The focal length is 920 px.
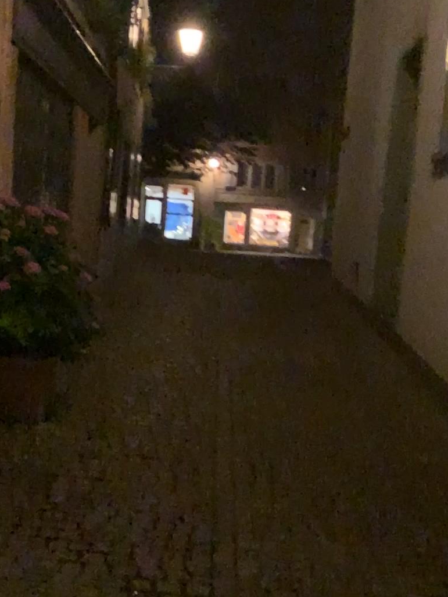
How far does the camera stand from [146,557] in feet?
12.5

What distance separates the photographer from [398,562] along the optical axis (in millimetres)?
3903

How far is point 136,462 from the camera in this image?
4.97m

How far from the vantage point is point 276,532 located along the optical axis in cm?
420
